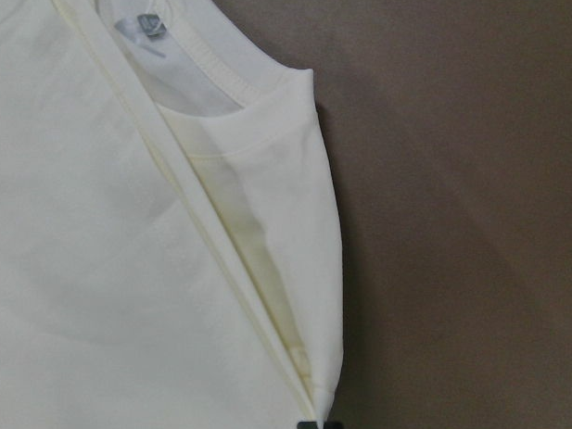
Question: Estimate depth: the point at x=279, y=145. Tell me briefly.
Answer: Depth: 21.5 cm.

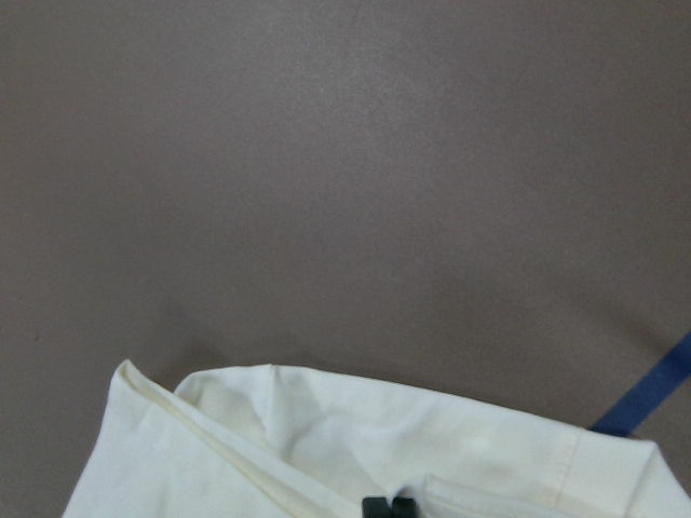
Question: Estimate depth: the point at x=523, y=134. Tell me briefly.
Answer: Depth: 19.1 cm.

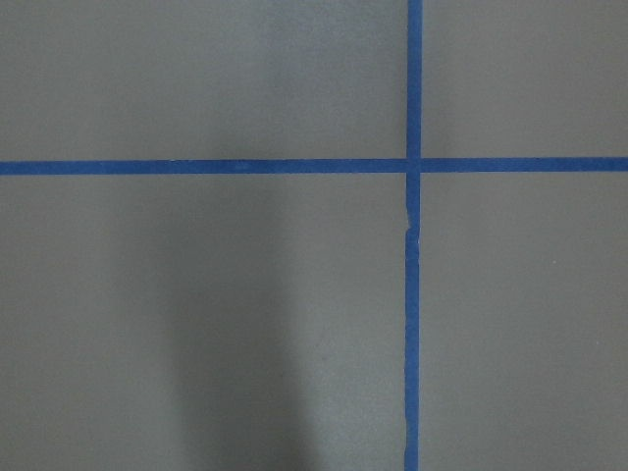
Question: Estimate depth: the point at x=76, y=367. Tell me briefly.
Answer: Depth: 33.5 cm.

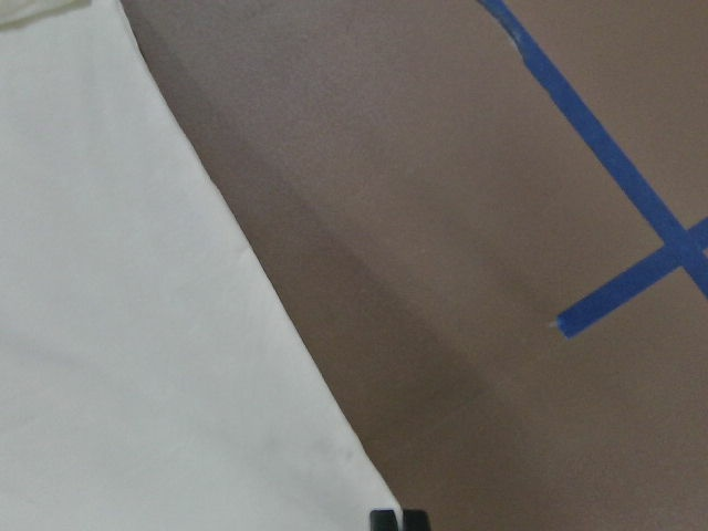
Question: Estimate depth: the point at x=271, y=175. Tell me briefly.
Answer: Depth: 22.7 cm.

